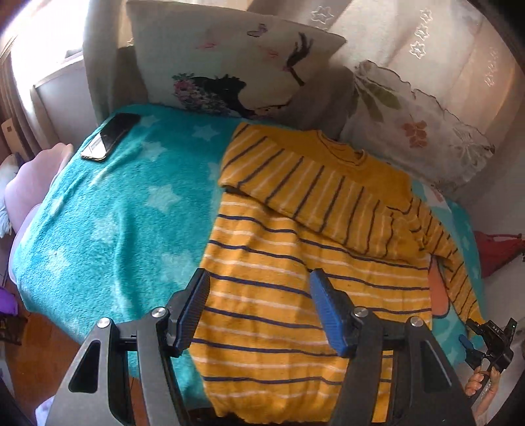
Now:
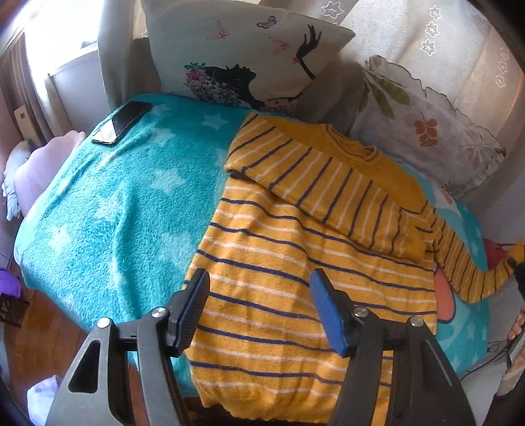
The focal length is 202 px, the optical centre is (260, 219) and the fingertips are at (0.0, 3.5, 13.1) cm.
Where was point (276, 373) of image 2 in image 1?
[285, 379]
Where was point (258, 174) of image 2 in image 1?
[253, 188]
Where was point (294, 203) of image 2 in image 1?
[290, 216]
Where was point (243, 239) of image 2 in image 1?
[244, 255]
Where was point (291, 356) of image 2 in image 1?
[297, 363]
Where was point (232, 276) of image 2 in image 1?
[235, 292]
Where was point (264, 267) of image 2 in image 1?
[266, 282]
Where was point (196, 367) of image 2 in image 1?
[209, 382]
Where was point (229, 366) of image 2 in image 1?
[240, 377]
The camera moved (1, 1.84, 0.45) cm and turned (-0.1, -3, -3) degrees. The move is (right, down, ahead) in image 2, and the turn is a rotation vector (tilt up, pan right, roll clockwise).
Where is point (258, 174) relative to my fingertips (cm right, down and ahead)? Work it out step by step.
In image 1: (253, 188)
Lens distortion: small
With the camera's turn undone = (253, 188) rotated by (0.1, 3, 3) degrees = (265, 188)
Disparity in y = 188 - 174 = 14 px
Pixels from centre = 188 - 219 = -31 px
Depth = (focal length * move down - pixels from centre * move ahead) / disparity = (202 * 1.84 - (-31) * 0.45) / 14 = (371.68 - (-13.95)) / 14 = 385.63 / 14 = 27.5 cm
Right of the camera ~ -0.3 cm
Down from the camera ~ -6.3 cm
Offset = (right, down, depth) - fingertips = (-0.3, -6.3, 27.5) - (0.0, 3.5, 13.1) = (-0.3, -9.8, 14.4) cm
Would the fingertips close on that exact spot? no
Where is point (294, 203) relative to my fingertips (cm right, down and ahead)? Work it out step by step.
In image 1: (290, 216)
Lens distortion: small
With the camera's turn undone = (290, 216) rotated by (0.1, 3, 3) degrees = (301, 217)
Disparity in y = 217 - 203 = 14 px
Pixels from centre = 217 - 219 = -2 px
Depth = (focal length * move down - pixels from centre * move ahead) / disparity = (202 * 1.84 - (-2) * 0.45) / 14 = (371.68 - (-0.9)) / 14 = 372.58 / 14 = 26.6 cm
Right of the camera = (x - centre x) * depth / focal length = (294 - 260) * 26.6 / 202 = 4.5 cm
Down from the camera = (y - centre y) * depth / focal length = (203 - 219) * 26.6 / 202 = -2.1 cm
Offset = (right, down, depth) - fingertips = (4.5, -2.1, 26.6) - (0.0, 3.5, 13.1) = (4.5, -5.6, 13.5) cm
Would the fingertips close on that exact spot? no
